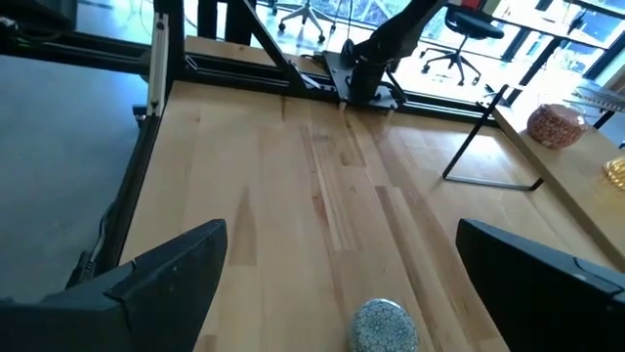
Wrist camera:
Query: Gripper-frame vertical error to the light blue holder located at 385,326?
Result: 17.6 centimetres down.
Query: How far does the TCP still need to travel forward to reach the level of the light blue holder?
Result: 12.9 centimetres.
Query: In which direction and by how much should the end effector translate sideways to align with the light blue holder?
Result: For the light blue holder: 5.1 centimetres to the right.
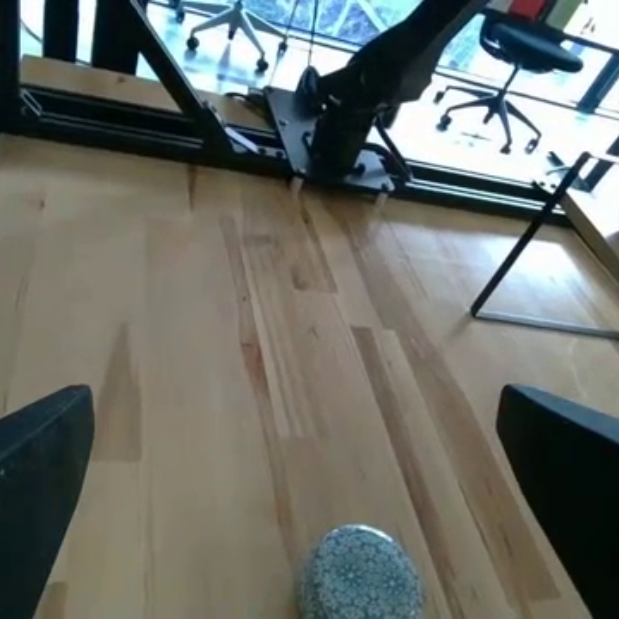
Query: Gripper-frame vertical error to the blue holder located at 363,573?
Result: 17.6 centimetres down.
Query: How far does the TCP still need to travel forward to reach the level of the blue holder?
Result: 12.8 centimetres.
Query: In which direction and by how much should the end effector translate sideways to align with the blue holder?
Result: For the blue holder: 4.7 centimetres to the right.
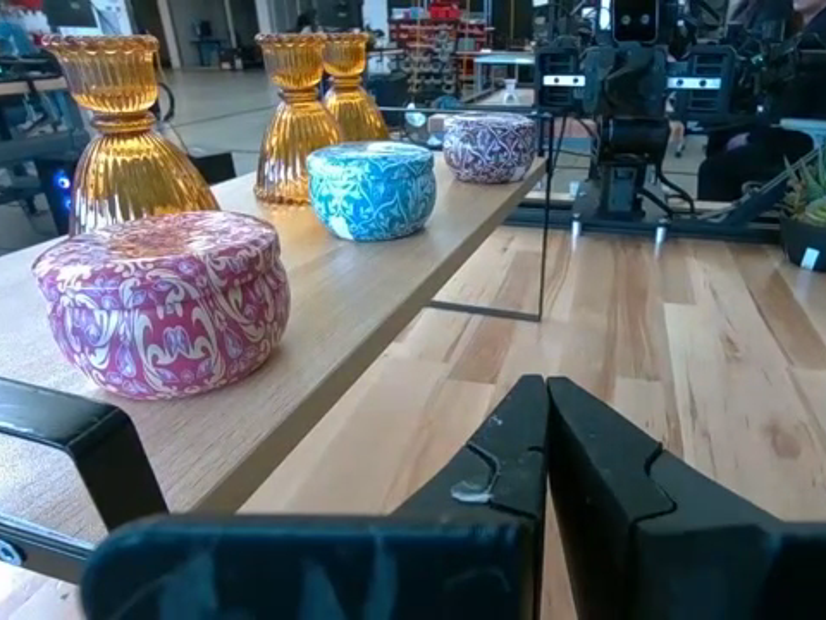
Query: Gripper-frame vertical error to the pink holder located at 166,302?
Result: 1.0 centimetres up.
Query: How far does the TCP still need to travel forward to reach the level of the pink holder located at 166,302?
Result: 3.7 centimetres.
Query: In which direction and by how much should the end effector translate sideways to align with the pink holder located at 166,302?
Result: For the pink holder located at 166,302: 9.4 centimetres to the left.
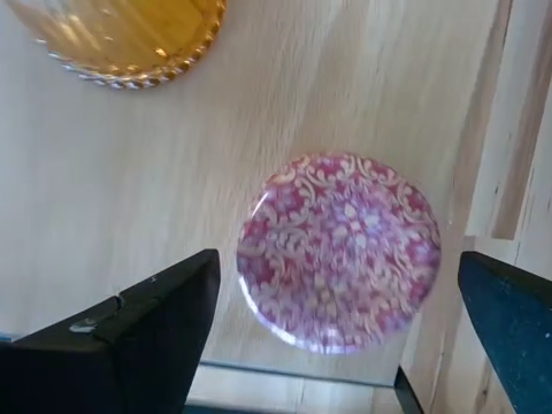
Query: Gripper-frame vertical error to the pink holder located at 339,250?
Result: 1.0 centimetres up.
